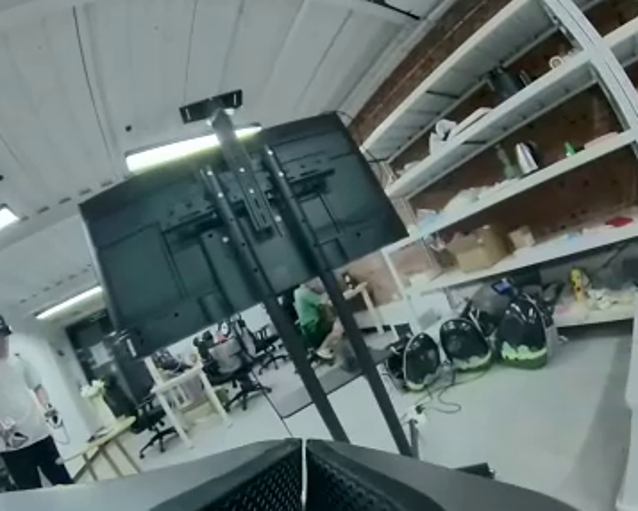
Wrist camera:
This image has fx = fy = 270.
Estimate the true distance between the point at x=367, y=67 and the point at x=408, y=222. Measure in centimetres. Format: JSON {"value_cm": 179.8}
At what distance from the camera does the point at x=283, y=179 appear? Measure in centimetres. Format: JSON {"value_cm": 93.9}
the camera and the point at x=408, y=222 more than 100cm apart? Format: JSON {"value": true}
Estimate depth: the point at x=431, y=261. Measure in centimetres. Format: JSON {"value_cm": 281.4}
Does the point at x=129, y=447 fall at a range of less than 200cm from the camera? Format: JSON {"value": false}
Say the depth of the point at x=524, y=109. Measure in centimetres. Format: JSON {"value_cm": 144.5}
